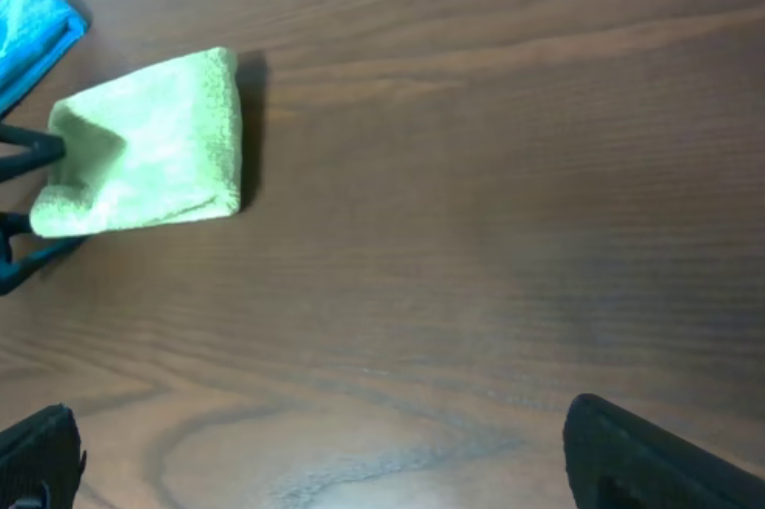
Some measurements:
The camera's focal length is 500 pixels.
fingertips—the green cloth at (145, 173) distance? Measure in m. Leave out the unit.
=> 0.254
